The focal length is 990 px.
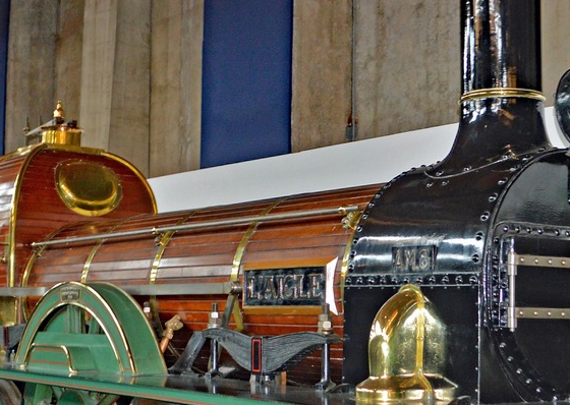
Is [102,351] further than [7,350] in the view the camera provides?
No

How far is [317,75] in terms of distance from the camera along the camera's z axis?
25.7 ft

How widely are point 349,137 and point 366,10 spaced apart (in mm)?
1045

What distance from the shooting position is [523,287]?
3045mm

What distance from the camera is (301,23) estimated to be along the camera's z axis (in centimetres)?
789

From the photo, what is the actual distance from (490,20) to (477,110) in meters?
0.31

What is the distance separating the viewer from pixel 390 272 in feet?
10.6

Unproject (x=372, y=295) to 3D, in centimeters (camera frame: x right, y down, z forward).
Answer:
(29, 31, 331)

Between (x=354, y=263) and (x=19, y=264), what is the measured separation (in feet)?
9.49

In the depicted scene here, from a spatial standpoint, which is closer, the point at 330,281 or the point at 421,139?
the point at 330,281

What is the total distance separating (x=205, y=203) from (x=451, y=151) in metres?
4.08

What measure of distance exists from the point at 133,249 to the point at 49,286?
2.33 feet

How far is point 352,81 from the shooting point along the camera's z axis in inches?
322

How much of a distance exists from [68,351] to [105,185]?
2041 millimetres

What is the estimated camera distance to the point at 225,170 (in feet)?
23.2

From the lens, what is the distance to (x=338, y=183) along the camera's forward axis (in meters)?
6.05

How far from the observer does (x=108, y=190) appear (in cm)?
613

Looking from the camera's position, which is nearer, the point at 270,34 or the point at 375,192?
the point at 375,192

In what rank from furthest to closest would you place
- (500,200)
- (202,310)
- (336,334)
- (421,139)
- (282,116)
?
(282,116) > (421,139) > (202,310) > (336,334) > (500,200)

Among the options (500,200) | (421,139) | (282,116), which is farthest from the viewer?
(282,116)

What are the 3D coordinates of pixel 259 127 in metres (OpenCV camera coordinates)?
(-0.22, -0.61, 8.11)

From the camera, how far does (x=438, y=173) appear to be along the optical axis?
340 centimetres

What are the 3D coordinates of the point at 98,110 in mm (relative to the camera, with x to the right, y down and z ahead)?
(-1920, -944, 10124)
